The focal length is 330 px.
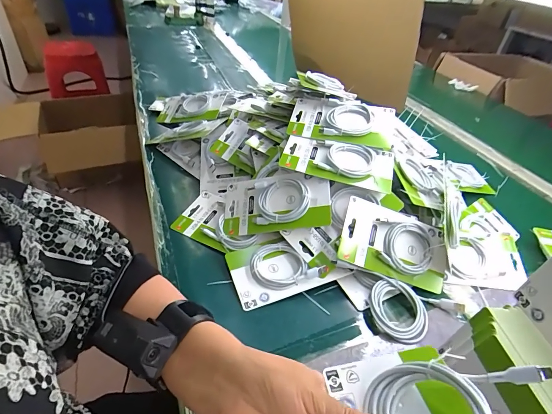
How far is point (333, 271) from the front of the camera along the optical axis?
48.7 cm

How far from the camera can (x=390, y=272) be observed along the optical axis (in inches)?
19.12

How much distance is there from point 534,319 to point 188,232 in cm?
47.6

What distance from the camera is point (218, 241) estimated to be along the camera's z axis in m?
0.526

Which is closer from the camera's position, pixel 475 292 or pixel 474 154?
pixel 475 292

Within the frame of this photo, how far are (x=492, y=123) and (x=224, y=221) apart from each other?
143.6cm

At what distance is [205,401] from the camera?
9.82 inches

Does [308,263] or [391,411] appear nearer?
[391,411]

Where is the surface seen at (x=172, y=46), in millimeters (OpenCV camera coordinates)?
(-490, -761, 1543)

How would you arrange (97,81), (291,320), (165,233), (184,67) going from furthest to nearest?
(97,81) → (184,67) → (165,233) → (291,320)

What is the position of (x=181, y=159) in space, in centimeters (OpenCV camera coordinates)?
(-20.4, -10.3, 70.2)

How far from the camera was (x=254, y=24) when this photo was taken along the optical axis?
2365 millimetres

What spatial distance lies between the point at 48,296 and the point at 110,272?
0.201 ft

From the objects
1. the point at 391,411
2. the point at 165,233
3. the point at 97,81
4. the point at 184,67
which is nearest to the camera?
the point at 391,411

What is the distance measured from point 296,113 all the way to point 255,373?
481 millimetres

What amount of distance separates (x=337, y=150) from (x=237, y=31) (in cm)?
234.8

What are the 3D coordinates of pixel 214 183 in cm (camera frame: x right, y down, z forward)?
(-12.3, -4.8, 64.8)

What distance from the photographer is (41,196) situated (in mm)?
293

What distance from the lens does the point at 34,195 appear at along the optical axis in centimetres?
29.0

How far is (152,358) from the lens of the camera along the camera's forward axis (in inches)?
9.24

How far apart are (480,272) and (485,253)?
0.129 ft

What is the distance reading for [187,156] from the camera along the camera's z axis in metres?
0.689
